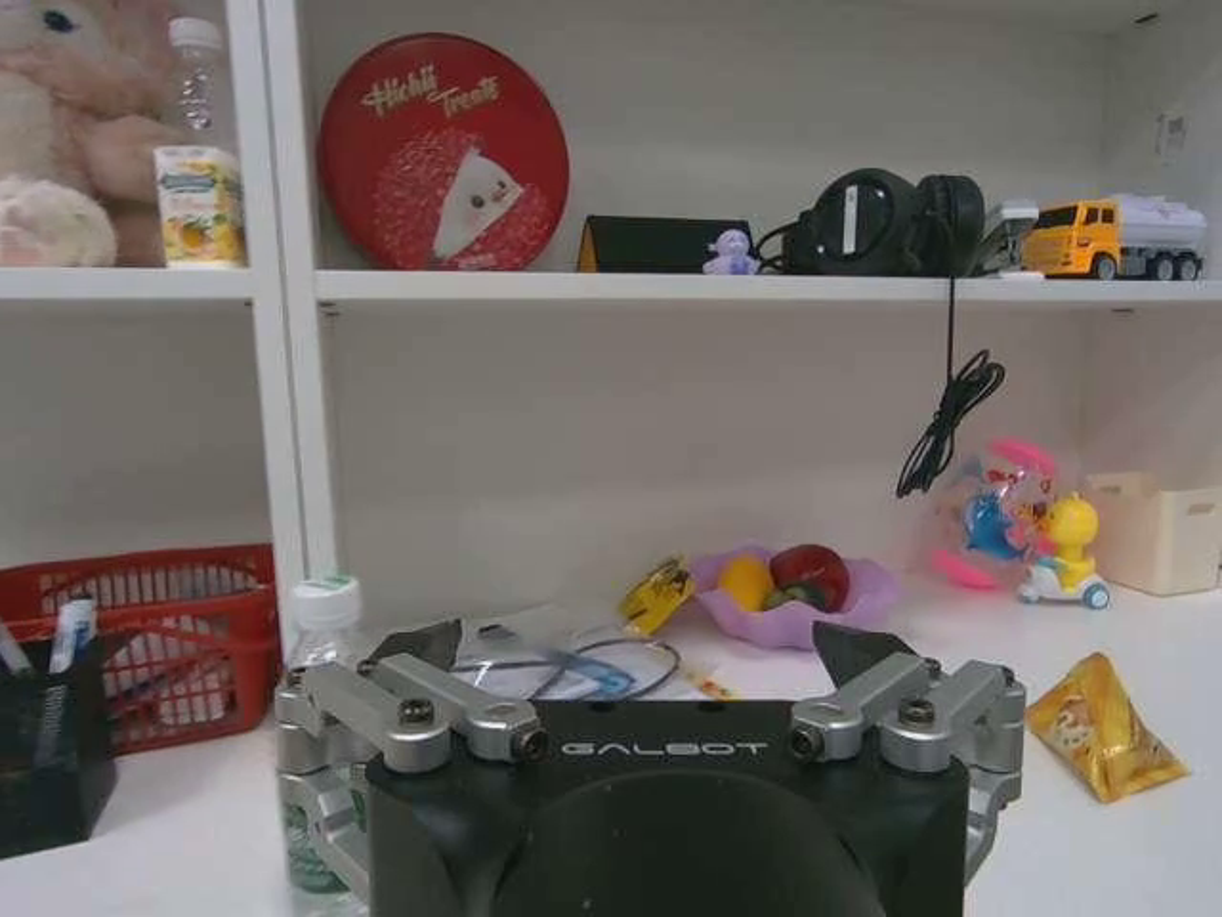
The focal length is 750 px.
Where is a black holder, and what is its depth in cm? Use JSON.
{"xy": [58, 765], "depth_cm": 44.1}
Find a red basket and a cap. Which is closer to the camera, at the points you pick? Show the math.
Red basket: at (188, 635), depth ≈ 52.8 cm
Cap: at (325, 602), depth ≈ 35.5 cm
Depths: 35.5 < 52.8
Answer: cap
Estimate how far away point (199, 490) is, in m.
0.689
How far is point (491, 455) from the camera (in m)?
0.769
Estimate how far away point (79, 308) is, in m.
0.498
